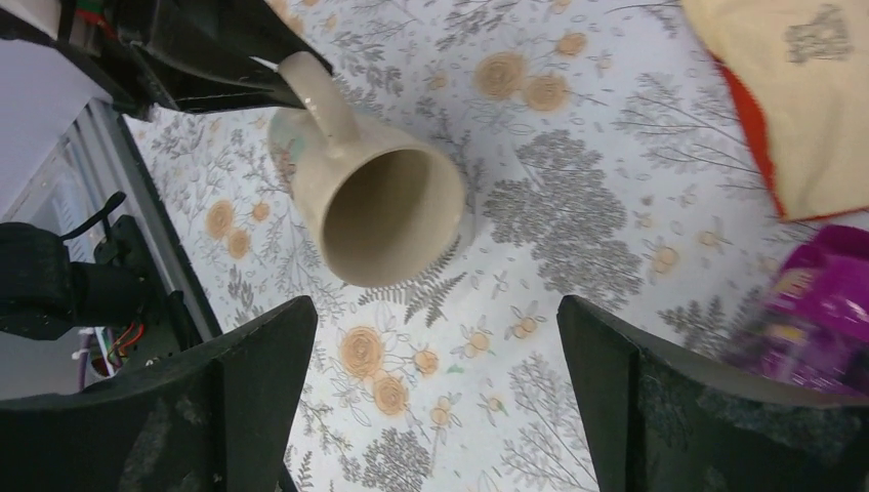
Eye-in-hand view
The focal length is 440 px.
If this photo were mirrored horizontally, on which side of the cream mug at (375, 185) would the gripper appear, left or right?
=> left
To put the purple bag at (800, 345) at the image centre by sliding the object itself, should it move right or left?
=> left
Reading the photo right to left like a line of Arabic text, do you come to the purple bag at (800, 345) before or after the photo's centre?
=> before
